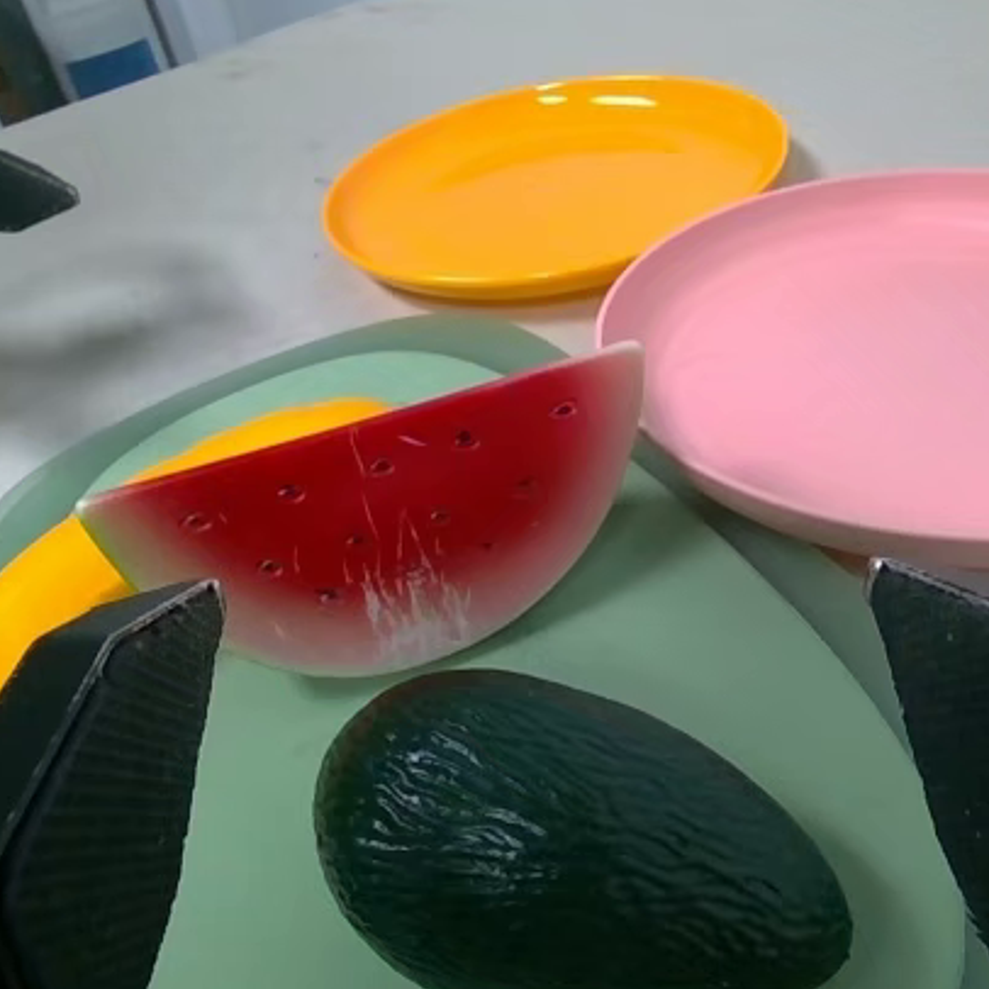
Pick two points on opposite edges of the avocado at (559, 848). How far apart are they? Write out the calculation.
Real size ≈ 8.5 cm
Endpoints: (315, 813), (839, 888)
Size in the image = √((839 − 315)² + (888 − 813)²) = 529 px
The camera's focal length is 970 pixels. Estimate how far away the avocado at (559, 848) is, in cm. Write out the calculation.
Depth = focal length × real size ÷ size in the image = 970 × 8.5 ÷ 529 = 15.6 cm
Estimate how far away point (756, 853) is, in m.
0.14
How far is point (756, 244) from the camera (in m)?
0.34
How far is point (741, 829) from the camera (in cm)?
14.8
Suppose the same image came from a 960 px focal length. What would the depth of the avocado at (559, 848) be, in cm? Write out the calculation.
Depth = focal length × real size ÷ size in the image = 960 × 8.5 ÷ 529 = 15.4 cm
